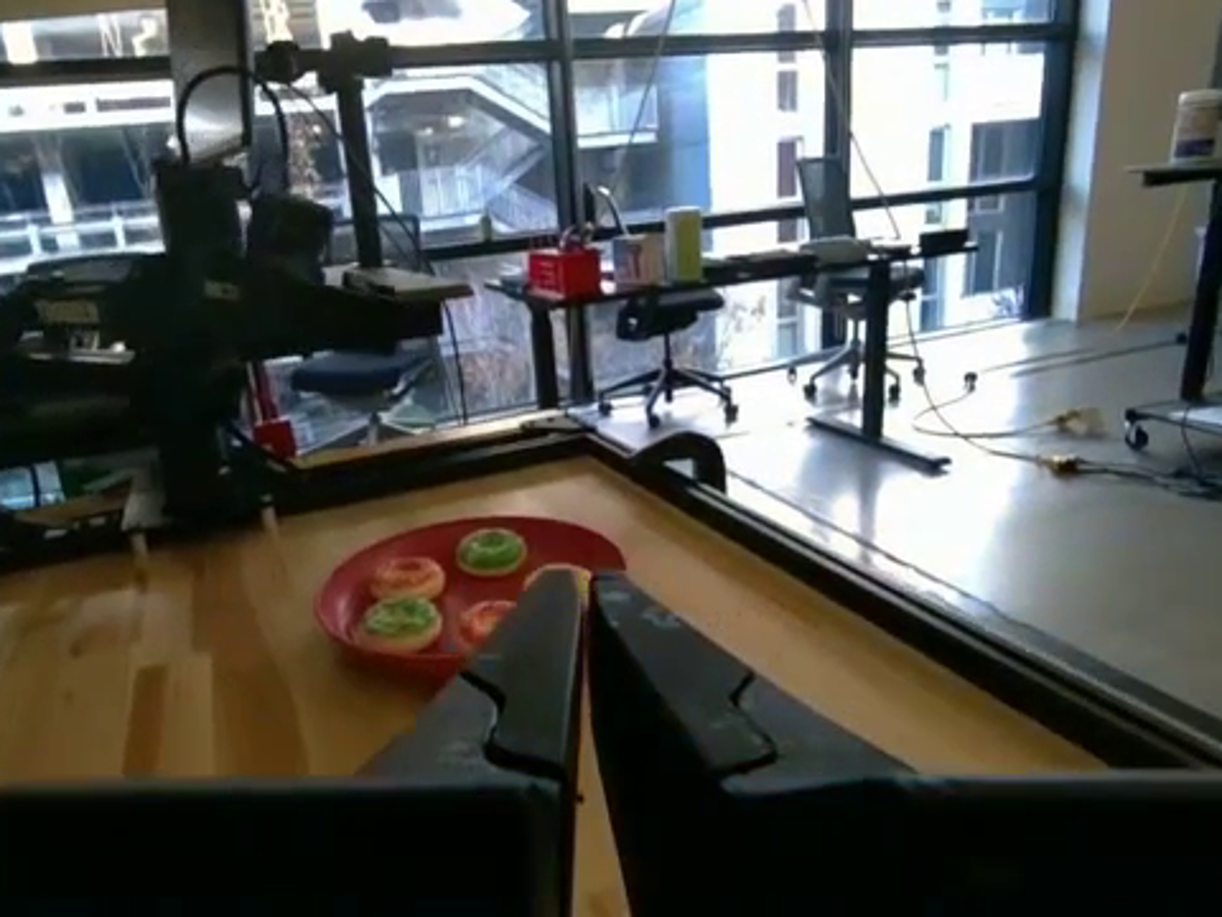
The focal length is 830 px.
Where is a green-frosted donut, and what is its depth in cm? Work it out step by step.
Pixel: (492, 546)
Opposite edges: (459, 552), (525, 552)
Span in pixels = 525 - 459 = 66 px
Real span ≈ 4.6 cm
Depth = focal length · real span / span in pixels = 830 · 4.6 / 66 = 57.8 cm
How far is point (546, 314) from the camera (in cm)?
256.5
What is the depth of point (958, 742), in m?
0.371
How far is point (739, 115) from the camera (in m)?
3.585
